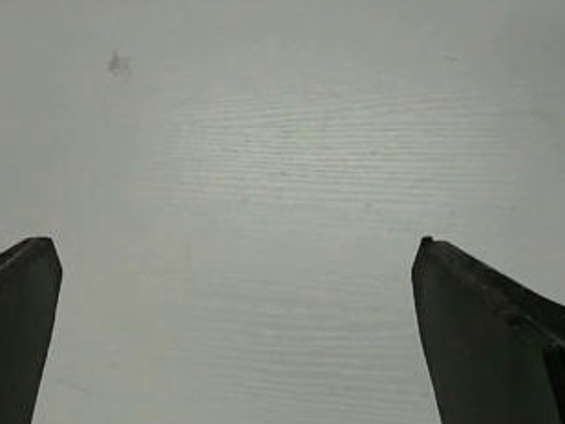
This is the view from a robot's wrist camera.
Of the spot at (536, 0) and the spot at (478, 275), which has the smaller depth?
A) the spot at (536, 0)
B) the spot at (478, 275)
B) the spot at (478, 275)
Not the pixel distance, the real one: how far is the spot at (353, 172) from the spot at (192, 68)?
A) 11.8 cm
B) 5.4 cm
A) 11.8 cm
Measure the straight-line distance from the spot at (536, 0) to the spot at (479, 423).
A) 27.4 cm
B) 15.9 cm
A) 27.4 cm
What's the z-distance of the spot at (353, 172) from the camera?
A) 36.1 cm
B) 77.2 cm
A) 36.1 cm
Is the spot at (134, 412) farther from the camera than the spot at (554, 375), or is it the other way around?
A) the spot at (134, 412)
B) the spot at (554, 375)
A) the spot at (134, 412)
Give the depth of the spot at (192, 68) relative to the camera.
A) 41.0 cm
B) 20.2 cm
A) 41.0 cm
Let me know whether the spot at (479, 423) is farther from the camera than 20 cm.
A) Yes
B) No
B) No
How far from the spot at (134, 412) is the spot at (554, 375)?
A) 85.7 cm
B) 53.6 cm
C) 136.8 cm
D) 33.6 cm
D) 33.6 cm
